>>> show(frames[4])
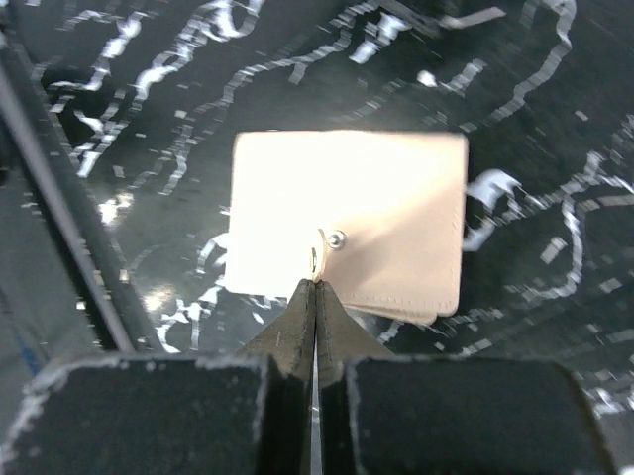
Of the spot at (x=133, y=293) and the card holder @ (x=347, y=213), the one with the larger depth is the spot at (x=133, y=293).
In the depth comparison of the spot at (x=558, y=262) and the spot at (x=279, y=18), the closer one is the spot at (x=558, y=262).
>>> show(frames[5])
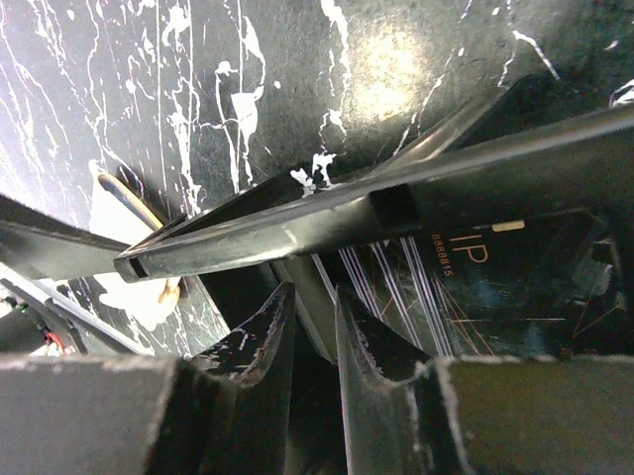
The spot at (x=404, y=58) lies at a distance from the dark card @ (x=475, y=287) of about 83 millimeters.
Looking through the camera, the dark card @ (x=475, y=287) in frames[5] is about 142 millimeters away.
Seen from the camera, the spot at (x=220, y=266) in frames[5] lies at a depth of 98 millimeters.
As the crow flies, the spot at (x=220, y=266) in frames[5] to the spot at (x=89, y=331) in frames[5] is 445 millimeters.
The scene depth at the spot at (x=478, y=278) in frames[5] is 140 millimeters.
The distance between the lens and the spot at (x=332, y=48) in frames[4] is 186 millimeters.
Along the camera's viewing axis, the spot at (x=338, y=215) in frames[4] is 171 millimeters out.
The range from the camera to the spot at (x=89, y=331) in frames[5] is 454 millimeters.
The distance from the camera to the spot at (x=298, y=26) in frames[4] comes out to 191 millimeters.
